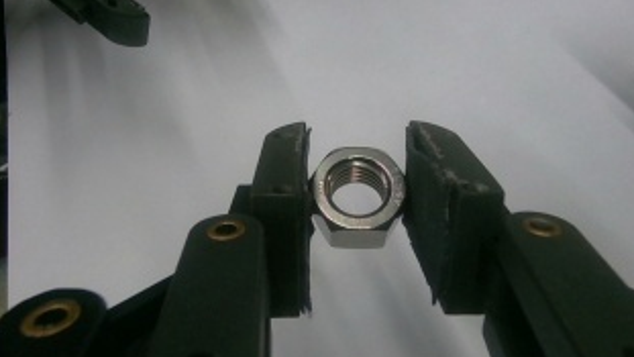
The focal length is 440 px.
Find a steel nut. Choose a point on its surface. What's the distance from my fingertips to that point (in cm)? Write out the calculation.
Where the fingertips would meet: at (360, 196), depth ≈ 11.2 cm
Steel nut: at (353, 166), depth ≈ 9.4 cm
Forward = object depth − fingertip depth = 9.4 − 11.2 = -1.8 cm
Right of the fingertips ≈ -0.3 cm
Down from the fingertips ≈ -0.8 cm
Distance = √(forward² + right² + down²) = √((-1.8)² + (-0.3)² + (-0.8)²) = 2.0 cm
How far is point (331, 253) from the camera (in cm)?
15.0
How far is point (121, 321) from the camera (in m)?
0.063
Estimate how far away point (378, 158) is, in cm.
9.2
